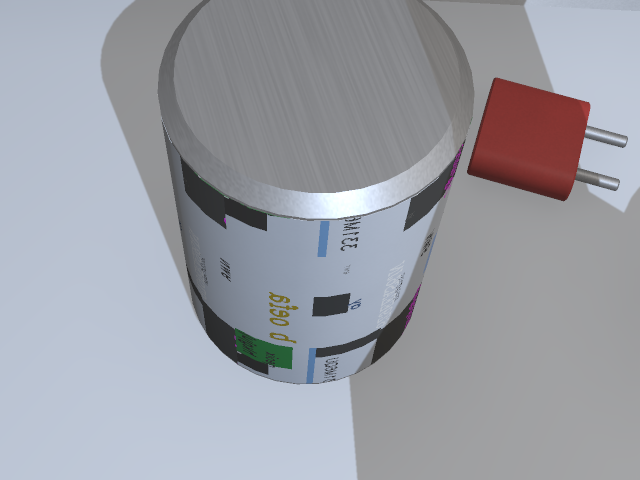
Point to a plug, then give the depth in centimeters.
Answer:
(536, 141), 33.4 centimeters

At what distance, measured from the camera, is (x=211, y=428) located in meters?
0.294

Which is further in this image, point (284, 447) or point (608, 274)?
point (608, 274)

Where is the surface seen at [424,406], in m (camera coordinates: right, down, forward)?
(0.032, 0.052, 0.300)

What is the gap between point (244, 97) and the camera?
218 mm

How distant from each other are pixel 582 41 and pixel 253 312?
192mm

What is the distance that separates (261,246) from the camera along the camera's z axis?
0.223 meters

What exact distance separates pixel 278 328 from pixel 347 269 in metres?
0.039

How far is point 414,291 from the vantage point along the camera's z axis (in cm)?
27.8

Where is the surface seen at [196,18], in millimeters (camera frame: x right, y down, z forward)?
(-29, -52, 228)

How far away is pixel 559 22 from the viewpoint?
378 millimetres

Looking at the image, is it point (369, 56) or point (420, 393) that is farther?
point (420, 393)

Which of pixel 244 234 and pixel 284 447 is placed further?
pixel 284 447

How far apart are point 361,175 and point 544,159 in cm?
13.9

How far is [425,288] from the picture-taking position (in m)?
0.320

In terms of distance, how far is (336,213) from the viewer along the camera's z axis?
208 millimetres

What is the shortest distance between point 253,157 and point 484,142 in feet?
0.466

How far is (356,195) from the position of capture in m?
0.208
